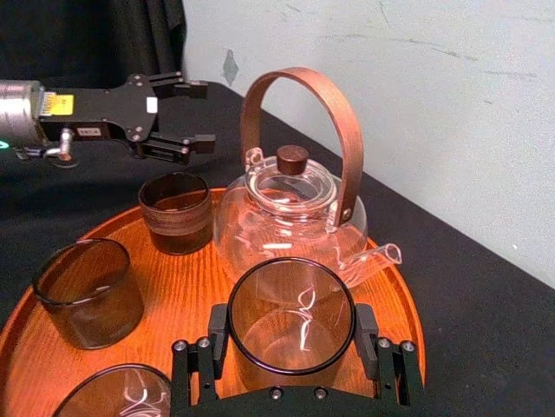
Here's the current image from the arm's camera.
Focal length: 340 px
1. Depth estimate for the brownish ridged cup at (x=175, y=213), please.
The brownish ridged cup at (x=175, y=213) has a depth from the camera of 12.5in.
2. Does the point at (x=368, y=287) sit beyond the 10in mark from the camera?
yes
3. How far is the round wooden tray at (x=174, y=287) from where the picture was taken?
The round wooden tray at (x=174, y=287) sits 12.5in from the camera.
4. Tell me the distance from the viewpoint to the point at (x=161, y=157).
Along the camera's viewing axis, the point at (x=161, y=157) is 12.5in out.
